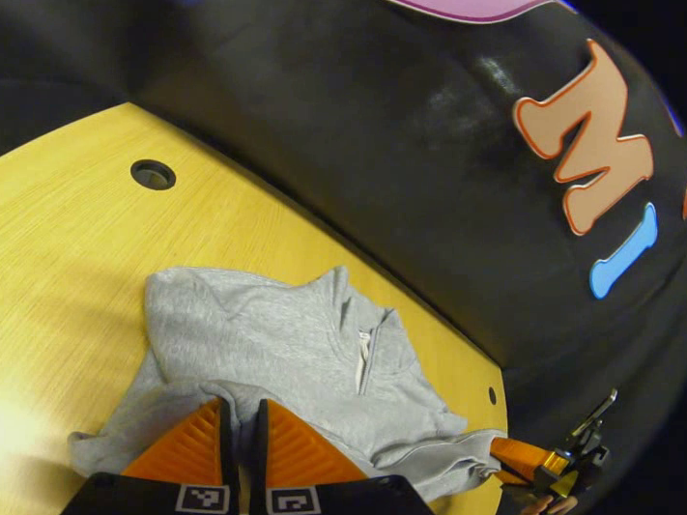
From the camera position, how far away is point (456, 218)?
0.39 meters

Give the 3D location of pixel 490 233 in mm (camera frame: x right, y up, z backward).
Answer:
(219, 41, -418)

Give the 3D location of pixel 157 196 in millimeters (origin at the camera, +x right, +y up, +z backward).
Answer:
(-188, 76, -272)

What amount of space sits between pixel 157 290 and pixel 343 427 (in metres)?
0.21

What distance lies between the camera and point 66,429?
0.10 meters

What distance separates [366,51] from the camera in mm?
233

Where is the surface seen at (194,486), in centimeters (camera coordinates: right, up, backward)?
(-3.4, -7.2, -5.5)

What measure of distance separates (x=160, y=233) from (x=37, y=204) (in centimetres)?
12.7

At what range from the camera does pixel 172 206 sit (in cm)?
28.1

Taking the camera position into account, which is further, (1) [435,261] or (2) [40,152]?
(1) [435,261]

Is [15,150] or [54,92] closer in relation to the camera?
[15,150]

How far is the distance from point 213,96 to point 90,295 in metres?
0.26

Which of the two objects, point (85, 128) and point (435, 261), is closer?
point (85, 128)

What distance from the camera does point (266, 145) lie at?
324 millimetres

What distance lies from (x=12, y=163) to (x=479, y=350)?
2.918 feet

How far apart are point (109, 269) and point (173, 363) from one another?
0.347ft

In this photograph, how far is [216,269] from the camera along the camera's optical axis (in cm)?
26.8

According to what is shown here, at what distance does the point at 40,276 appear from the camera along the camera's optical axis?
0.14m

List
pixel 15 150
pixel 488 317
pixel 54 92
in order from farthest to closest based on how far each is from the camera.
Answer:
pixel 488 317
pixel 54 92
pixel 15 150

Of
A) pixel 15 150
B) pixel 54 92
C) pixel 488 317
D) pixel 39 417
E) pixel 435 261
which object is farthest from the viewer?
pixel 488 317

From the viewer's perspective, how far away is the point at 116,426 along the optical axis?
120mm

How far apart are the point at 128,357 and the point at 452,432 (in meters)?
0.40

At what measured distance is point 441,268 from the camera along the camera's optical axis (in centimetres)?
47.0
